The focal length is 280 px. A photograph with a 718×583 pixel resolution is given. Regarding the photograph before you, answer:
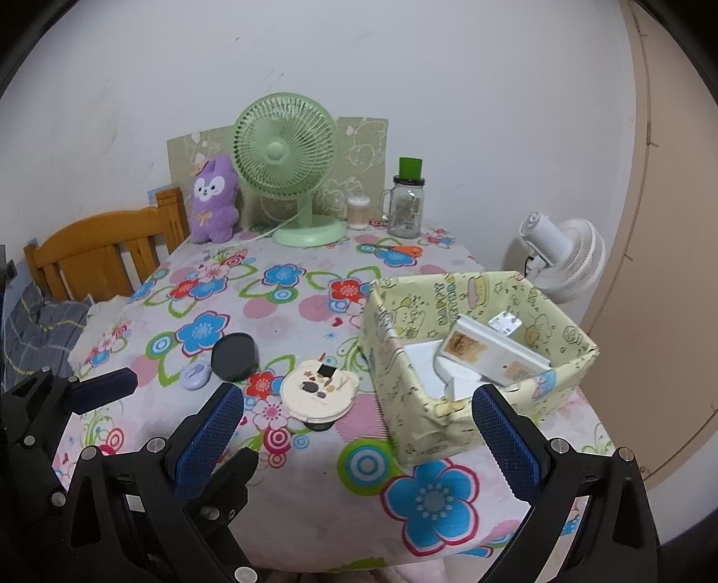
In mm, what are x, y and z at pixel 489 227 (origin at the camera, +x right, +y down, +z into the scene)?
(415, -251, 769)

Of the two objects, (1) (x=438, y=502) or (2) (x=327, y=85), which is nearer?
(1) (x=438, y=502)

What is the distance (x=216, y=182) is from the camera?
1.809 ft

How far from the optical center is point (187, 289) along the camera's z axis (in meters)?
0.43

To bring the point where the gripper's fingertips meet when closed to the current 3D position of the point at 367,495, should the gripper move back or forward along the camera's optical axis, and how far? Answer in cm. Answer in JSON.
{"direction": "forward", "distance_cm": 5.8}

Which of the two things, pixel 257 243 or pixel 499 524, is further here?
pixel 257 243

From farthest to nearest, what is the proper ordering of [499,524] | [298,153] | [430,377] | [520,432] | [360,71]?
[360,71] → [298,153] → [430,377] → [499,524] → [520,432]

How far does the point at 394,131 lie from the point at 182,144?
562mm

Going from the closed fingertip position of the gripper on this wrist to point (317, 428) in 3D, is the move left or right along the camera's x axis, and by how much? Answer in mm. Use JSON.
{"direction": "left", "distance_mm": 37}

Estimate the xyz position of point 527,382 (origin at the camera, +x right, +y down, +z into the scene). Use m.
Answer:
(0.118, 0.052, 0.160)

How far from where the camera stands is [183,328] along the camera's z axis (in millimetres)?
348

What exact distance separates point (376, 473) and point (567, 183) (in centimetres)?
102.8

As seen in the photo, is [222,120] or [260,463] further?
[222,120]

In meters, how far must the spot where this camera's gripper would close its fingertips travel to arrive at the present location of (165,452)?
0.09

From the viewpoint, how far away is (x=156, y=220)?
600 millimetres

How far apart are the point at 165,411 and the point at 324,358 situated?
0.20m

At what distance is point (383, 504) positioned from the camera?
18.0cm

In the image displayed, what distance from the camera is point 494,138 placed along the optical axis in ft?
1.98

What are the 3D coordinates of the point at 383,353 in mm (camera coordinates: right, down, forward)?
(21, 37, 221)

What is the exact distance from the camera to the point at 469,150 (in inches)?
24.74

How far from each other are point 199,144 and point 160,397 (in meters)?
0.63

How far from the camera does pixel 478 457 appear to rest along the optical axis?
0.21 meters

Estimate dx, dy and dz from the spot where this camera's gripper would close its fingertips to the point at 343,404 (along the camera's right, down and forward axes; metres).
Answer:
(-0.013, 0.054, 0.118)

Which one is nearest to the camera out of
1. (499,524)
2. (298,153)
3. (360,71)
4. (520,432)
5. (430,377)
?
(520,432)

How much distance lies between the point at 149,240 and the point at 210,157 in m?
0.31

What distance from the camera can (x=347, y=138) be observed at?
0.60 m

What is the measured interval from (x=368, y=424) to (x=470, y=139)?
73.9cm
